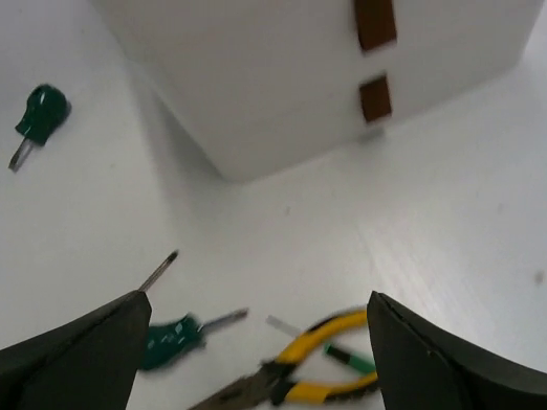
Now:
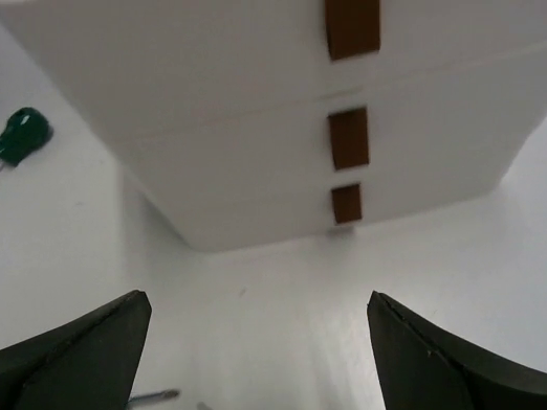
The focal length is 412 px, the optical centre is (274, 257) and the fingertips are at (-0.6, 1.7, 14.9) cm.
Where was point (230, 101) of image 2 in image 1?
out of view
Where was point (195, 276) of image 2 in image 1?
[237, 207]
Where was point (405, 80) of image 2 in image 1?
out of view
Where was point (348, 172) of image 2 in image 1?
[376, 54]
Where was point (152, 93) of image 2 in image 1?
out of view
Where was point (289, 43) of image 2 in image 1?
out of view
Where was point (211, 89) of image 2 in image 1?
out of view
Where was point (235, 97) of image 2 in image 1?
out of view
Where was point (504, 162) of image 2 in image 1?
[524, 31]
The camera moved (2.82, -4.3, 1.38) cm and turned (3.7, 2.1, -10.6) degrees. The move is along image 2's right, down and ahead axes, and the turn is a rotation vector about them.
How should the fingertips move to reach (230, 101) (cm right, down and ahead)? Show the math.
In image 1: out of view, so can't triangulate
Estimated depth ≈ 18.9 cm
Right of the camera = (x − centre x) × depth / focal length = (230 − 274) × 18.9 / 412 = -2.0 cm
Down from the camera = (y − centre y) × depth / focal length = (101 − 257) × 18.9 / 412 = -7.2 cm
Offset = (right, down, depth) − fingertips = (-2.0, -7.2, 18.9) − (-0.6, 1.7, 14.9) = (-1.4, -8.9, 4.0) cm
Would closing now pinch that exact spot? no
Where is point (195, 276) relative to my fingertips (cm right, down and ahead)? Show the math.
In image 1: (237, 207)
Lens distortion: small
Corrected for the turn = (237, 207) rotated by (-3.7, -2.1, 10.6) degrees = (229, 226)
Disparity in y = 226 − 276 = -50 px
Pixels from centre = 226 − 257 = -31 px
Depth = (focal length × move down − pixels from centre × move ahead) / disparity = (412 × (-4.3) − (-31) × 1.38) / (-50) = (-1771.6 − (-42.78)) / (-50) = -1728.82 / (-50) = 34.6 cm
Right of the camera = (x − centre x) × depth / focal length = (195 − 274) × 34.6 / 412 = -6.6 cm
Down from the camera = (y − centre y) × depth / focal length = (276 − 257) × 34.6 / 412 = 1.6 cm
Offset = (right, down, depth) − fingertips = (-6.6, 1.6, 34.6) − (-0.6, 1.7, 14.9) = (-6.0, -0.1, 19.7) cm
Would closing now pinch that exact spot? no
